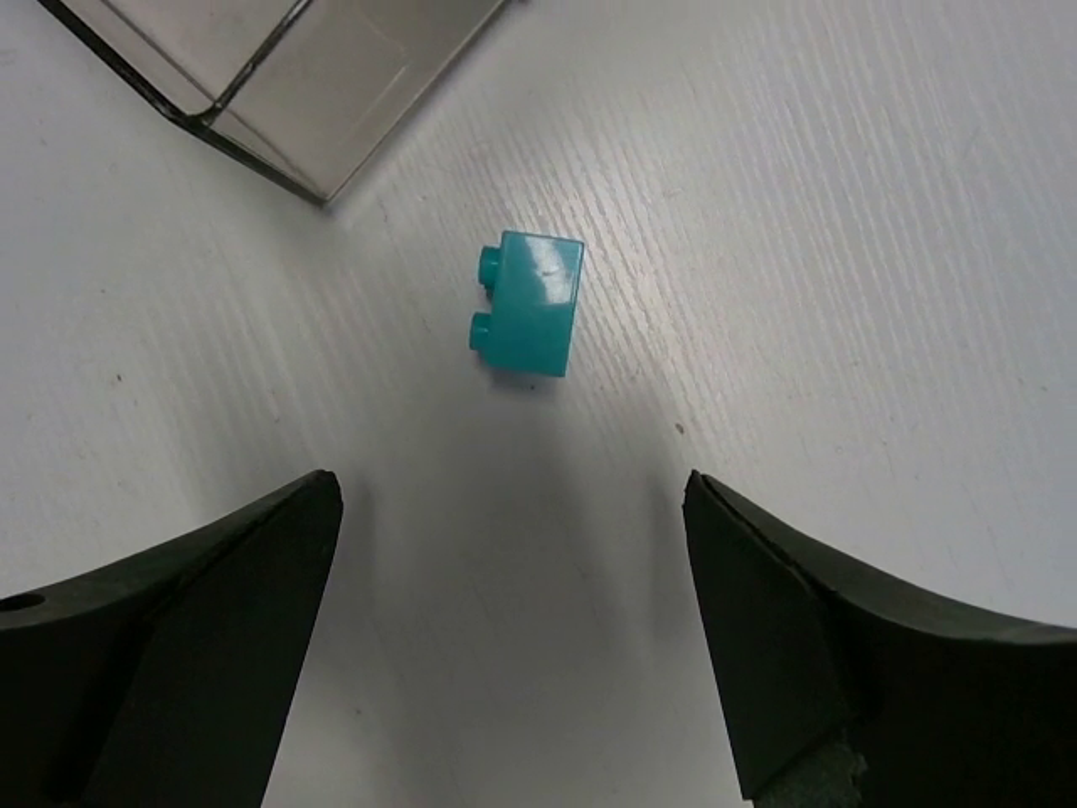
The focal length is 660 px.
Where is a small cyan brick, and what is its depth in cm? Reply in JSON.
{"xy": [529, 303], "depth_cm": 15.1}
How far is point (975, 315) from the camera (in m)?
0.182
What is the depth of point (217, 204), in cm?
17.8
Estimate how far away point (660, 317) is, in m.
0.182
